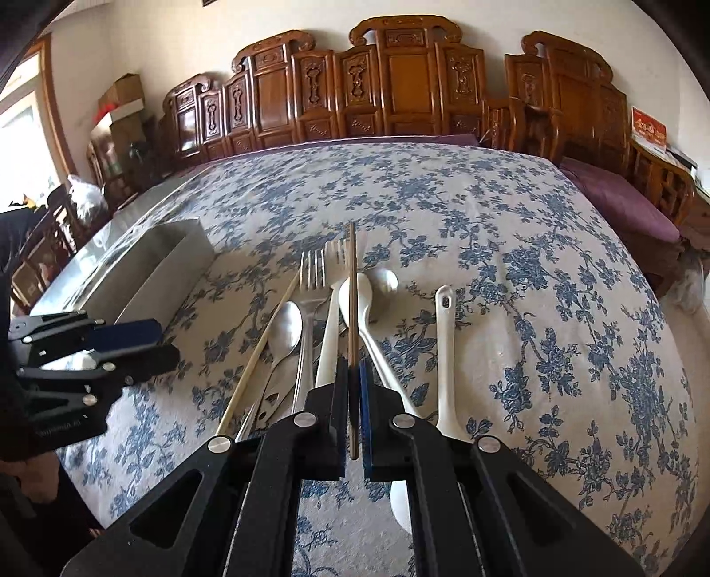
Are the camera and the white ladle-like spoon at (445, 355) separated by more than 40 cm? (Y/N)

N

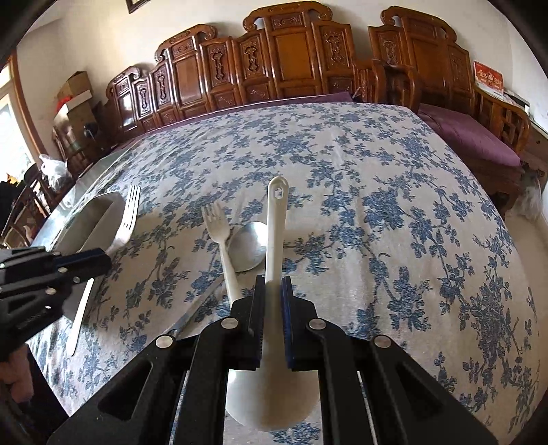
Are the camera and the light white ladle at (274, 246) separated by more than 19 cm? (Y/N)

N

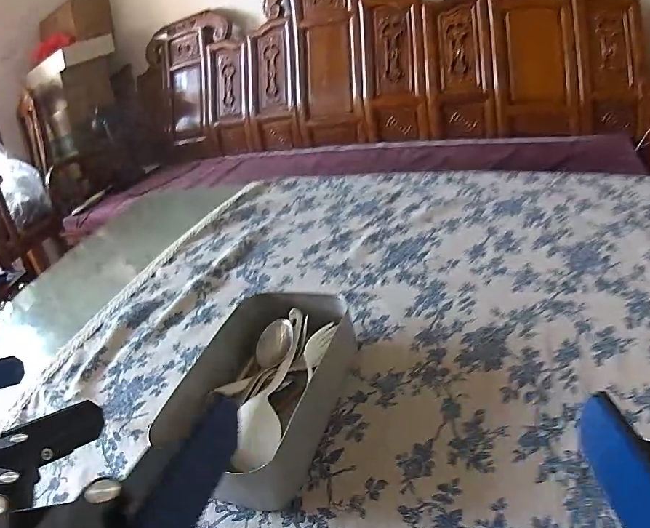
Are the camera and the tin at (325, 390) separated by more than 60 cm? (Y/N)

N

